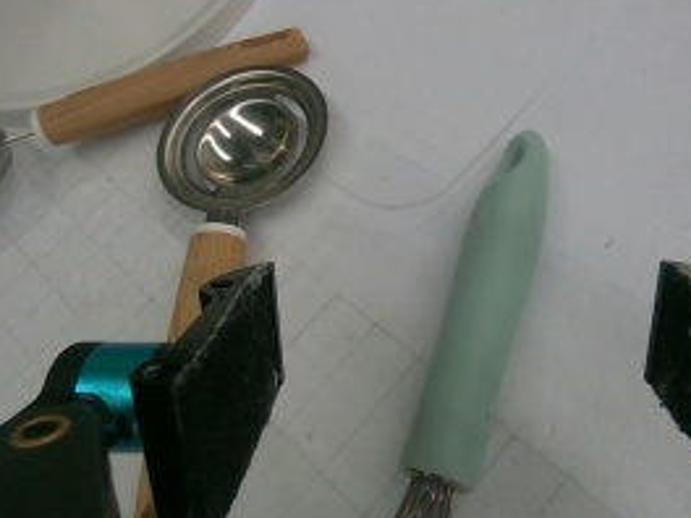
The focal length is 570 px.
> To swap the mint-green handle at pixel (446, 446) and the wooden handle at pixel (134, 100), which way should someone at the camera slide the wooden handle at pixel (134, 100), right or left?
right
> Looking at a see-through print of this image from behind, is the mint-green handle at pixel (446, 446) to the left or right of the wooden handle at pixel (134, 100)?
left
